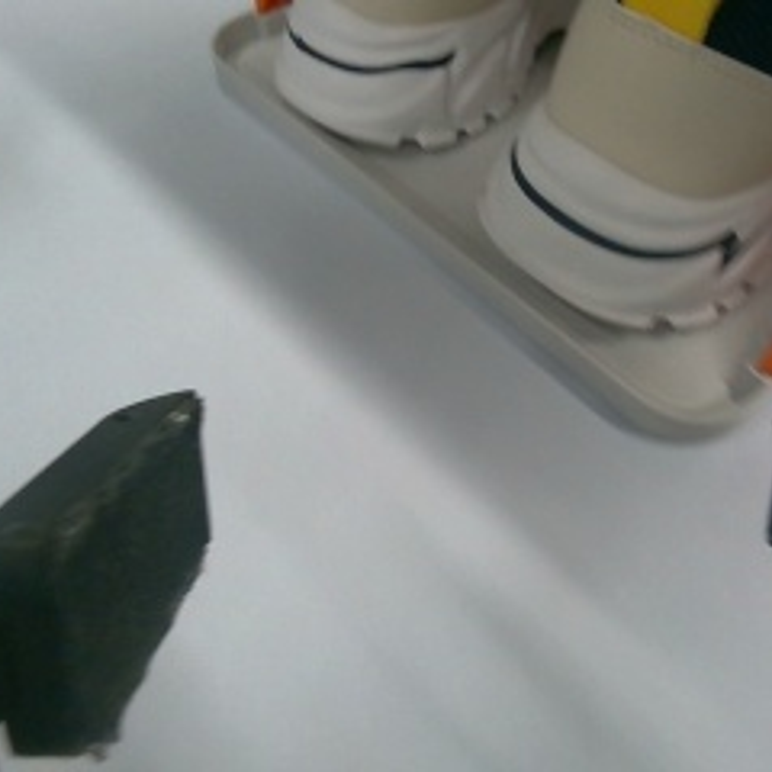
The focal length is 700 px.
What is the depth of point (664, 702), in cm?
15.4
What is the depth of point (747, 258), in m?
0.189
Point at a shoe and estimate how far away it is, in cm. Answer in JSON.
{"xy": [400, 72], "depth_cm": 22.0}
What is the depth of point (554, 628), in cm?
16.3
